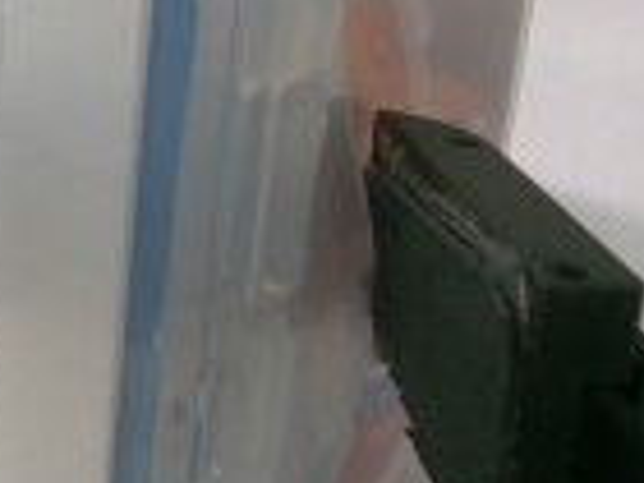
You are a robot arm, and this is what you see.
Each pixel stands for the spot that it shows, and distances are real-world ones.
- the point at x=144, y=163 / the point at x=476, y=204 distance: 3 centimetres
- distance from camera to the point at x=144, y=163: 9 centimetres
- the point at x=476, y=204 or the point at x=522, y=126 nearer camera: the point at x=476, y=204
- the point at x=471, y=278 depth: 8 centimetres
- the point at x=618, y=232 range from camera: 19 centimetres
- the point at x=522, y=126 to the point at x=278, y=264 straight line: 12 centimetres
